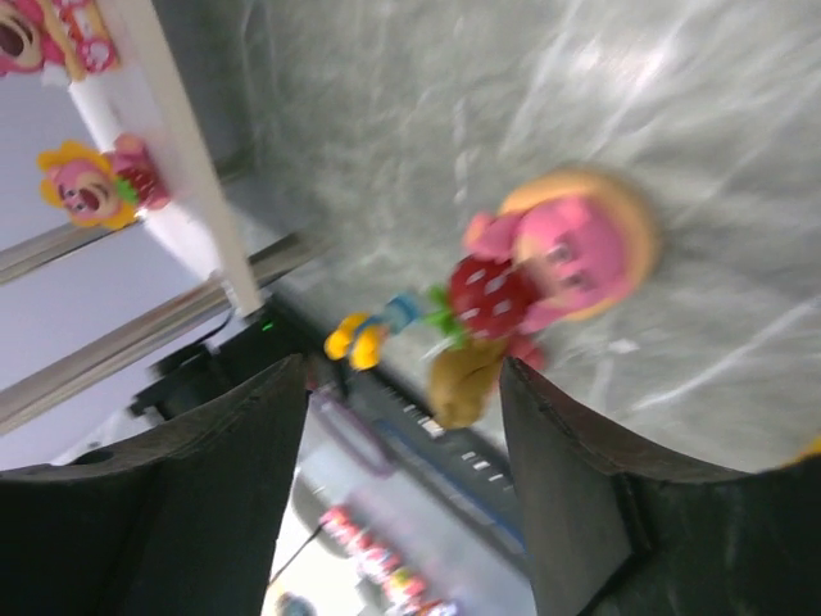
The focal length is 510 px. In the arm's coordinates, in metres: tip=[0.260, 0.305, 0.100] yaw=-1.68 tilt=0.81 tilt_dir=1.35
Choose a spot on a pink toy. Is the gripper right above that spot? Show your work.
Pink toy: pixel (27, 44)
Going straight down, the gripper lands at: (481, 309)
Error right in the image ≈ -0.239 m
Error up in the image ≈ 0.040 m
Image right, in the arm's axes = (cos(yaw), sin(yaw)) = (cos(-1.68), sin(-1.68)) = (-0.109, -0.994)
Image up, in the arm's axes = (-sin(yaw), cos(yaw)) = (0.994, -0.109)
Move = error right * image right + error up * image up = -0.239 * (-0.109, -0.994) + 0.040 * (0.994, -0.109) = (0.066, 0.233) m
New position = tip + move = (0.260, 0.305) + (0.066, 0.233) = (0.326, 0.538) m
Distance to move = sqrt(0.066^2 + 0.233^2) = 0.242 m
Lined up (within 0.02 m)? 0.242 >= 0.02, so no
